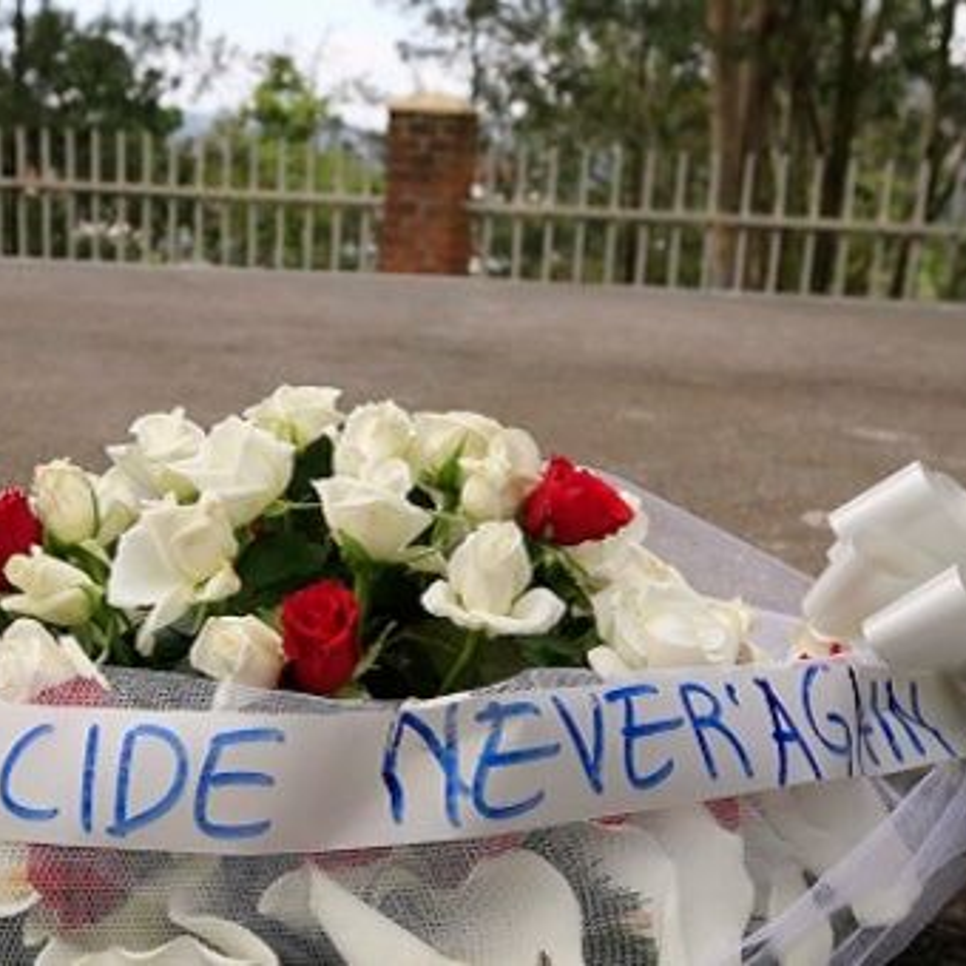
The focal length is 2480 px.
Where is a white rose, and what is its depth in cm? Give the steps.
Position in the image: (174, 563)
Edge pixels: (132, 606), (223, 507)
Size in pixels = √((223 − 132)² + (606 − 507)²) = 134 px
True size ≈ 6.5 cm
Distance = focal length × true size ÷ size in pixels = 2480 × 6.5 ÷ 134 = 120.3 cm
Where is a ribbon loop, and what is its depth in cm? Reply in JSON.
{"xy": [953, 623], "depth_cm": 118.7}
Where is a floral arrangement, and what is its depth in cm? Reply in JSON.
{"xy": [288, 566], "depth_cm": 119.7}
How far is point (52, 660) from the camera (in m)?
1.179
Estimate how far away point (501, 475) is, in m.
1.210
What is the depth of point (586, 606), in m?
1.217
